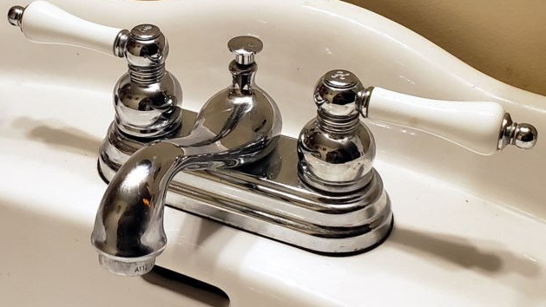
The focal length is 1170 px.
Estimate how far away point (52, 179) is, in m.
0.605
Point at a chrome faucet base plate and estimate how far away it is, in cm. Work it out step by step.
Position in the image: (270, 199)
Endpoints: (98, 157), (390, 230)
Apparent span = √((390 - 98)² + (230 - 157)²) = 301 px
Real span ≈ 14.3 cm
Depth = focal length × real span / apparent span = 1170 × 14.3 / 301 = 55.6 cm
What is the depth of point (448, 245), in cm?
55.5
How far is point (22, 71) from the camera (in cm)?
69.9
